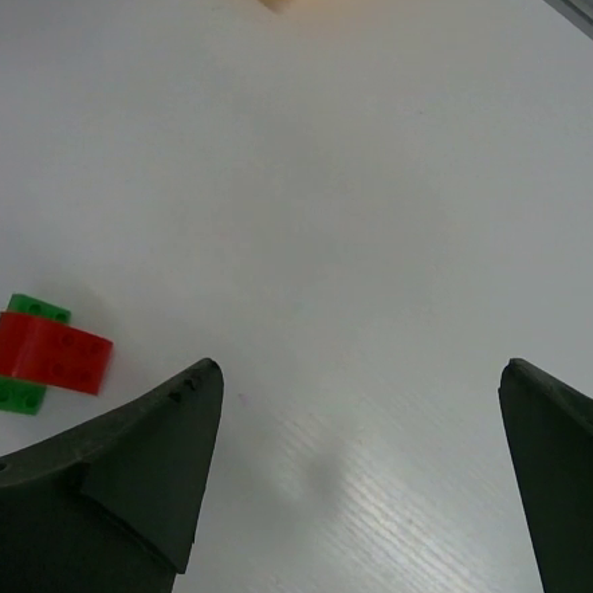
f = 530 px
Is the blocky dark red lego positioned to the left or right of the gripper in this frame? Answer in a sentence. Pretty sure it's left.
How far ahead, along the approach direction, is the blocky dark red lego from the gripper fingers? Tell me briefly. Something like 71mm.
